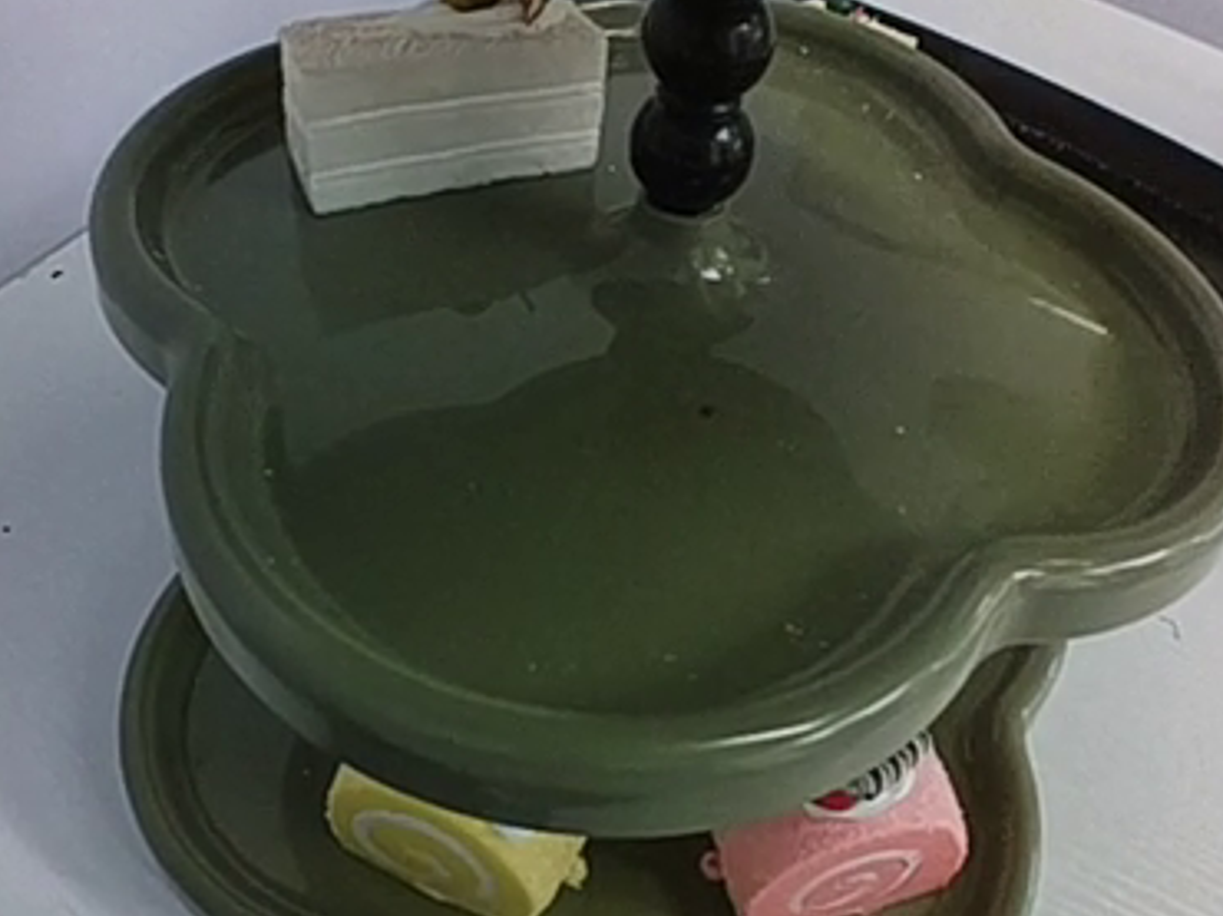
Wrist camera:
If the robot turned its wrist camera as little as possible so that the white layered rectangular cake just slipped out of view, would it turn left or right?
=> Right
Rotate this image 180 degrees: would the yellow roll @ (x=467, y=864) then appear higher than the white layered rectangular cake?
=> Yes
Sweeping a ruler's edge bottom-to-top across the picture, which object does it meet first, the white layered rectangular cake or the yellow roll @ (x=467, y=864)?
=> The yellow roll
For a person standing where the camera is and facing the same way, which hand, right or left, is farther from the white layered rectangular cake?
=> Right
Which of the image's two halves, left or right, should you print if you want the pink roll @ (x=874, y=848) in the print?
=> Right
